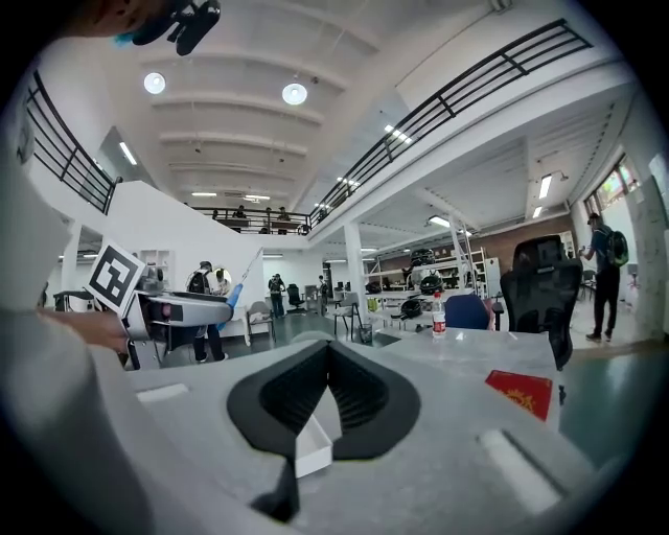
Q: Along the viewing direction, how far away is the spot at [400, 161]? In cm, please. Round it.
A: 201cm.
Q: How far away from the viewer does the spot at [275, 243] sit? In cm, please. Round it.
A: Roughly 492cm from the viewpoint.
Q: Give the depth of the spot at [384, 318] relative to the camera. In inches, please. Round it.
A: It's 106in away.
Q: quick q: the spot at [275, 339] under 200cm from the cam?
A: No
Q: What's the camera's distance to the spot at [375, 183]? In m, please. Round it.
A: 2.52m or so.
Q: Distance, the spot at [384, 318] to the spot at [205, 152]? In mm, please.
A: They're about 7553mm apart.
